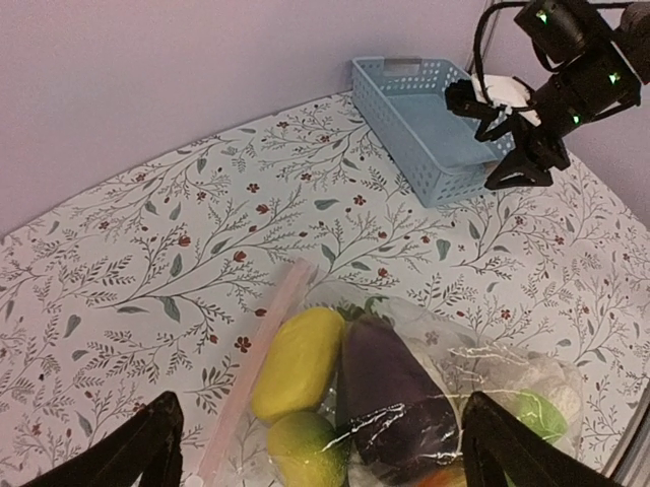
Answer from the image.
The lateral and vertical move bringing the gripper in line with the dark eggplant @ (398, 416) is 48 millimetres right and 99 millimetres down.
